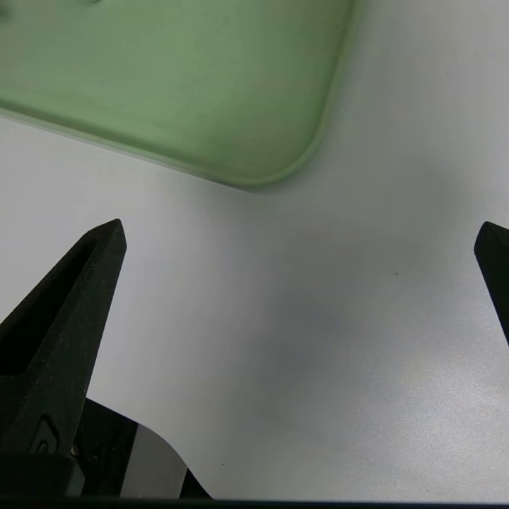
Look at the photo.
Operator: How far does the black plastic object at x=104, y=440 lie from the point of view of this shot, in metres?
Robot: 0.385 m
